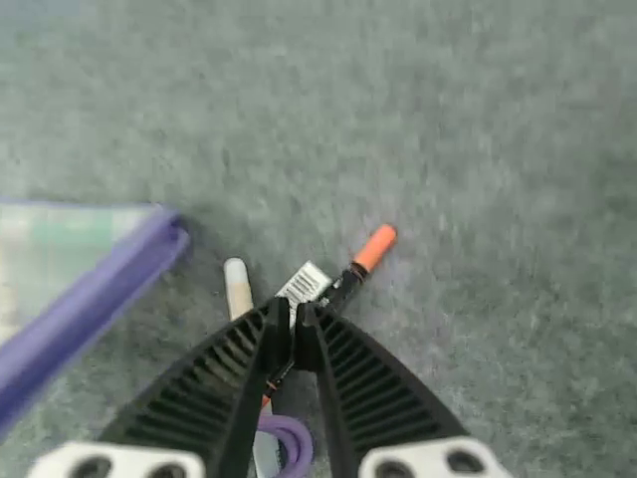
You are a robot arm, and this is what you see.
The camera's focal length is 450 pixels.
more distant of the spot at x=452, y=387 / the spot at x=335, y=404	spot at x=452, y=387
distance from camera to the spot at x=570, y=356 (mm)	201
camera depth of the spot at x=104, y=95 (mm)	302
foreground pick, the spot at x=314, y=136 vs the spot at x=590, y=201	spot at x=590, y=201
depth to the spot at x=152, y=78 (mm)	299
